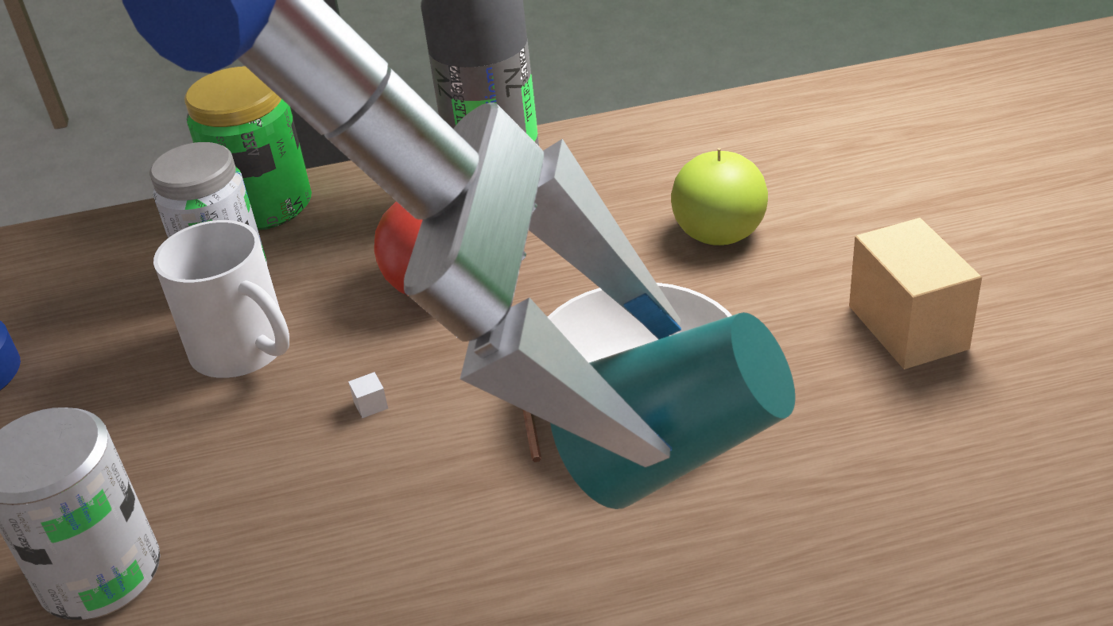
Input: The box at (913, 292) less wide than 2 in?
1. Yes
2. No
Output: 2
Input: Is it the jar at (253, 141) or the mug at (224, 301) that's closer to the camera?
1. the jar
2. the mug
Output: 2
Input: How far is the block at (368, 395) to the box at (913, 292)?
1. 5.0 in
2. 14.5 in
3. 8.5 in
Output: 2
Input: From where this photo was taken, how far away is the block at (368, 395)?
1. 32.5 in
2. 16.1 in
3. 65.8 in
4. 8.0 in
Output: 1
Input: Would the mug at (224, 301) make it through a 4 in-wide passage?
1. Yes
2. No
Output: 1
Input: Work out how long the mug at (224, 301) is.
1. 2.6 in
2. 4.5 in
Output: 2
